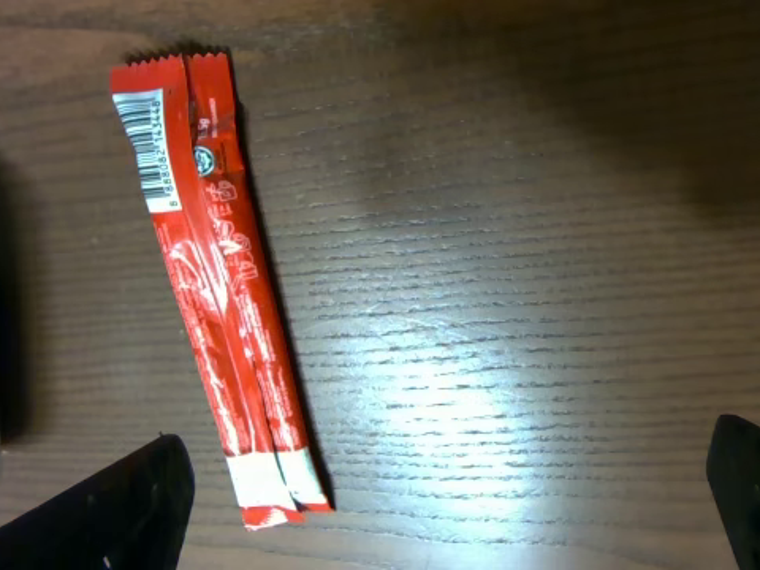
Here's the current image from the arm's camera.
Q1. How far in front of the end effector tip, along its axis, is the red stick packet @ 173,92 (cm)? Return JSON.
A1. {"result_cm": 7.3}

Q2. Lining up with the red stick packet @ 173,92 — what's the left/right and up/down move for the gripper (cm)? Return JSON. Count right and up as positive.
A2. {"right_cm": -7.1, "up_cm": 6.1}

